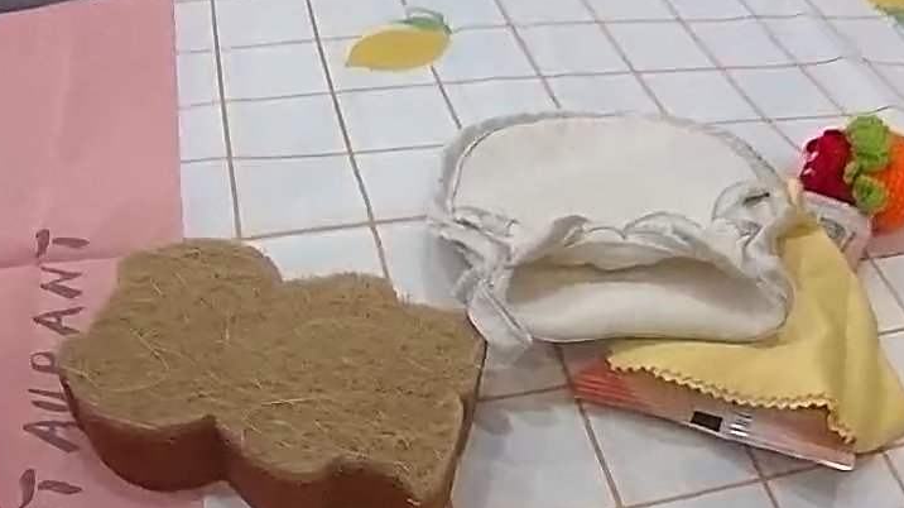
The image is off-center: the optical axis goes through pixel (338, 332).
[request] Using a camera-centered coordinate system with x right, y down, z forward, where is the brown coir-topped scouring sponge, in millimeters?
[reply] (-17, 20, 256)
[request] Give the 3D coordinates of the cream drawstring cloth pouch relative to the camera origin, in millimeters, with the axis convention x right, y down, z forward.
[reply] (78, -22, 279)
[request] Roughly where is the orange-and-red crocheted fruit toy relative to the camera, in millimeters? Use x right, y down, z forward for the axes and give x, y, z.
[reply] (205, -55, 324)
